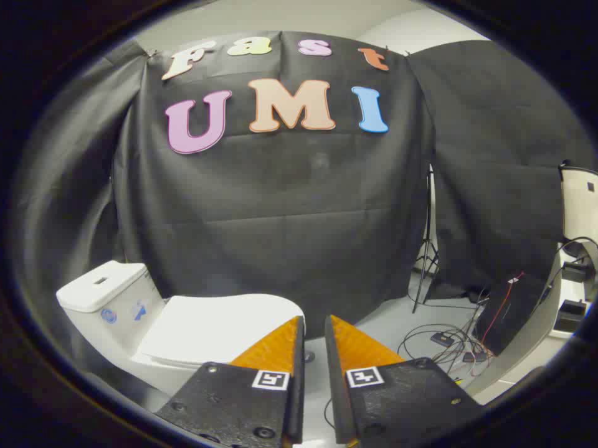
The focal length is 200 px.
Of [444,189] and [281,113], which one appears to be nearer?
[281,113]

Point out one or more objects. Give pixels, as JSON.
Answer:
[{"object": "closed toilet lid", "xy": [212, 326]}]

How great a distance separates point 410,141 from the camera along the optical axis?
0.783 m

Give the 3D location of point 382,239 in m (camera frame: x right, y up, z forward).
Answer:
(0.352, -0.074, 0.802)

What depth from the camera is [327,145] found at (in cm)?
73.5

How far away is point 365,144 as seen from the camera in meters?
0.767

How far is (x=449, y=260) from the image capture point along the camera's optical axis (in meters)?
0.844

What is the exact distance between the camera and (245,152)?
678 mm

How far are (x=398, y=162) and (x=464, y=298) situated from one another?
927 mm

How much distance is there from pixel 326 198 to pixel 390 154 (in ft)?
1.274

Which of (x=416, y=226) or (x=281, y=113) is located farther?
(x=416, y=226)

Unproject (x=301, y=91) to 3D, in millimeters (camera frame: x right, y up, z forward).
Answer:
(-8, 674, 701)

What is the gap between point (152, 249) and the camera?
0.626 metres

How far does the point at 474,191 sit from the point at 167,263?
1418 mm

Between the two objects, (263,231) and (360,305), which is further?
(360,305)

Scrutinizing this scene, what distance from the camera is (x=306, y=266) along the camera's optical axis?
0.744 metres

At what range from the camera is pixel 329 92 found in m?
0.726

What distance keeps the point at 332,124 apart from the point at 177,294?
1026 millimetres
